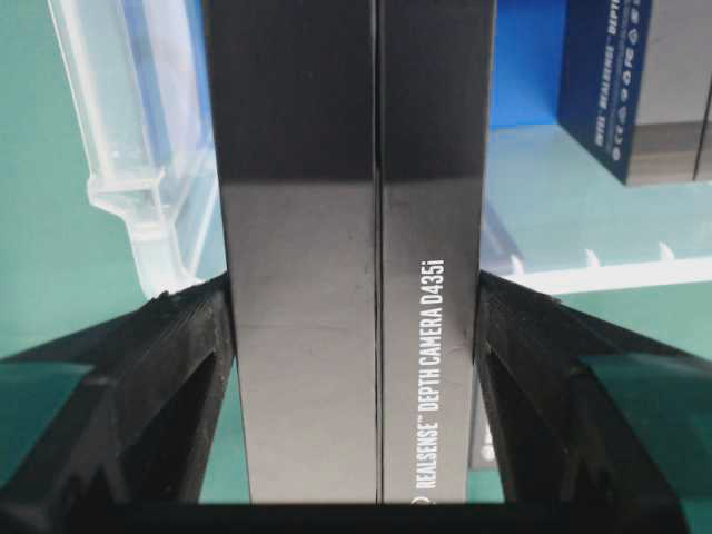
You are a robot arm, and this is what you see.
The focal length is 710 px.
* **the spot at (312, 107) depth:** 136 millimeters
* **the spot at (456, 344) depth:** 156 millimeters
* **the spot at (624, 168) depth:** 308 millimeters
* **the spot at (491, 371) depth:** 143 millimeters
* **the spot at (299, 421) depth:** 162 millimeters
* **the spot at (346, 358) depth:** 157 millimeters
